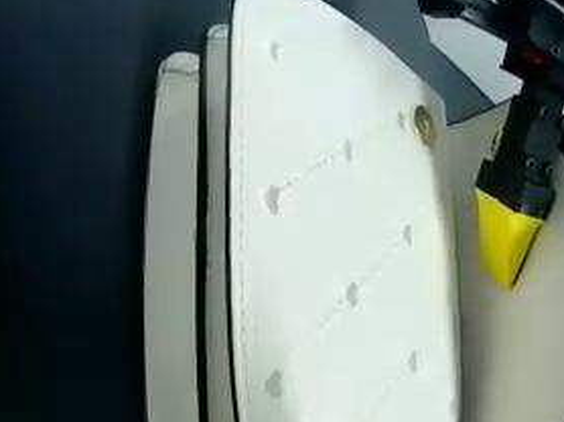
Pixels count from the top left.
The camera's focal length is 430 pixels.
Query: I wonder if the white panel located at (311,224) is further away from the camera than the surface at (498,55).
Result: No
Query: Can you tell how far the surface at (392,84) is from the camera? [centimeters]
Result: 18.1 cm
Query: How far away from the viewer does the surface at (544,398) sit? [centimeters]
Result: 13.4 cm
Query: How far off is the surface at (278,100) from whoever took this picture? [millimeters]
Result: 128 mm
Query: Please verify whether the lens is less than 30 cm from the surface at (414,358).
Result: Yes
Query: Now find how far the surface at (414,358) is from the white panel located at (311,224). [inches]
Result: 2.8 in
